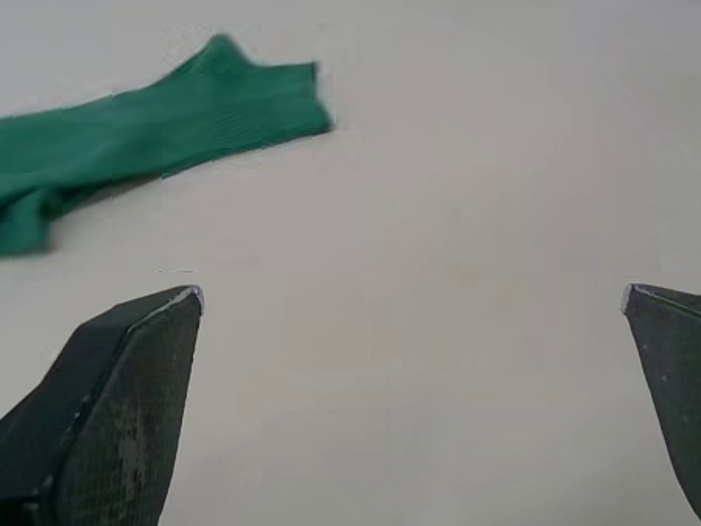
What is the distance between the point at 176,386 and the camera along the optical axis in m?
0.089

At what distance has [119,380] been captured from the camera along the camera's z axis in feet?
0.225

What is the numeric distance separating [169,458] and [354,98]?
0.275 metres

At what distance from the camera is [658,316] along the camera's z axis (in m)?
0.092

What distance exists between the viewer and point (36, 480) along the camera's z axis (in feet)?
0.187

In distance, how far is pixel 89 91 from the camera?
332 millimetres

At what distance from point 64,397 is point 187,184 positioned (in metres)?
0.214

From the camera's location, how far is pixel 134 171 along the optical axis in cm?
25.7

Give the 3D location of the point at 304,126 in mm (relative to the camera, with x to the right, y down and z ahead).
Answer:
(-22, -65, 291)

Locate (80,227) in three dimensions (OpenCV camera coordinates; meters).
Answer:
(-0.107, -0.014, 0.243)

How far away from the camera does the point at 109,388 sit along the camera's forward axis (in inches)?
2.62

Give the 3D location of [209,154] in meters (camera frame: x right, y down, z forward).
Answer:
(-0.064, -0.049, 0.277)

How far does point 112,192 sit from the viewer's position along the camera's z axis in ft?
0.865

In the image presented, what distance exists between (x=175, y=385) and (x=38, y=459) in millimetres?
30

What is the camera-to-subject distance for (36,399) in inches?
2.54

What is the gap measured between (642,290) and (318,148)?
214mm

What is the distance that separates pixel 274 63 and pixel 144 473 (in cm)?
32.4

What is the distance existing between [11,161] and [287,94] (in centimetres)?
13.0
